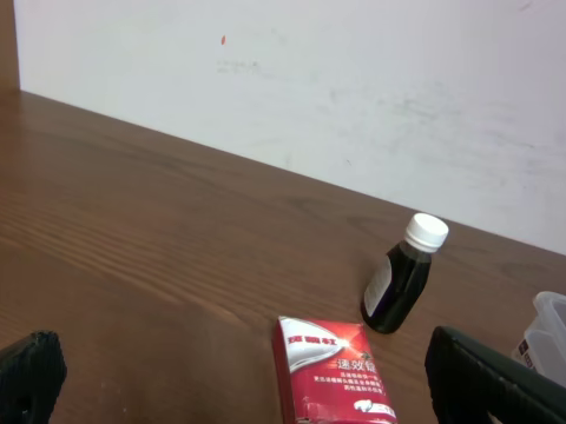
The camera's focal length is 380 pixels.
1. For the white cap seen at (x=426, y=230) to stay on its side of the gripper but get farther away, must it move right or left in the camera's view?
Right
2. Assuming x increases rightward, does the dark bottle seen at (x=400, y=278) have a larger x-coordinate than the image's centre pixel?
Yes
